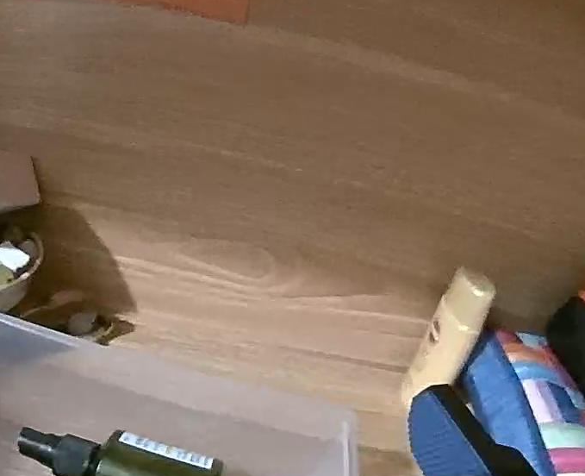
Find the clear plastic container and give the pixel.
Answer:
(293, 450)

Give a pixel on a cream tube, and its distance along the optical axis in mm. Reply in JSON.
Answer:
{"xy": [452, 334], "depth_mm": 315}

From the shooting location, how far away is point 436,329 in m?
0.329

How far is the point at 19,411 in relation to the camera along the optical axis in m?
0.237

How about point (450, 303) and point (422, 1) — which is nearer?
point (422, 1)

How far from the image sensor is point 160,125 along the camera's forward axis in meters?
0.312

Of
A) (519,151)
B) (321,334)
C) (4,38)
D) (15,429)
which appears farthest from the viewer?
(321,334)

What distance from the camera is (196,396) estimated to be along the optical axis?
0.731 feet

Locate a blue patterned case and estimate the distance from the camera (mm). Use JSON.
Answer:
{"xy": [543, 424], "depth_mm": 259}

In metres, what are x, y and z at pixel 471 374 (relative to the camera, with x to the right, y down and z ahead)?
(0.118, 0.086, 0.323)

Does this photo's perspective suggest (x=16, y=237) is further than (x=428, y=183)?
No

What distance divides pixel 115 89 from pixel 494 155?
0.241m

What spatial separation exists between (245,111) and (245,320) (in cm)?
14.4

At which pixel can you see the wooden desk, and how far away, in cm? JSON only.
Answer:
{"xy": [293, 209], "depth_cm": 33.7}

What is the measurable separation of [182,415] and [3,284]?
0.129 m

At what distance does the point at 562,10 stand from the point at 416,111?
0.400ft

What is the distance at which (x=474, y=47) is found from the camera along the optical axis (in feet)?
0.972

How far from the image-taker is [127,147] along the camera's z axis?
1.040ft

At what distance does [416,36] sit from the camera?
0.294 metres

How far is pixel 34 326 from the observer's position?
212 mm

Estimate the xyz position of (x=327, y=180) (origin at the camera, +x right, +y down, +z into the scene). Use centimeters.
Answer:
(2.2, -3.5, 33.0)

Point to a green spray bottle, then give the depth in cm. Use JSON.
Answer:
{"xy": [155, 472], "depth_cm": 20.2}
